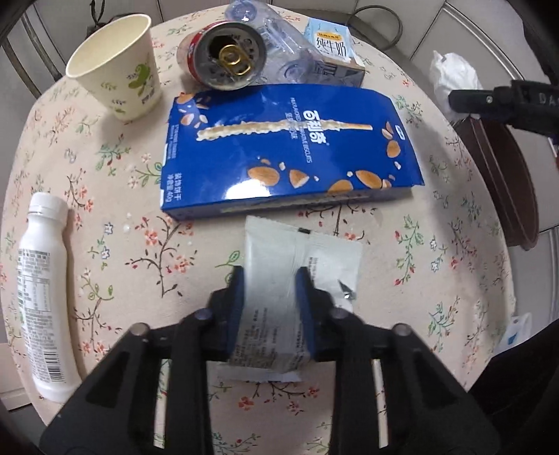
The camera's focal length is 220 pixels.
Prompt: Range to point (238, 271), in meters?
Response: approx. 0.109 meters

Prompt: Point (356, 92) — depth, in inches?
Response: approx. 5.4 inches

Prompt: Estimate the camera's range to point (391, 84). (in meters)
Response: approx. 0.184 meters

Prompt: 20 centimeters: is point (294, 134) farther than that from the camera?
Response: no

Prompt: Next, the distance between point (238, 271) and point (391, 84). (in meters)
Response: approx. 0.255 meters

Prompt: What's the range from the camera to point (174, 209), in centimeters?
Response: approx. 10.8 centimeters

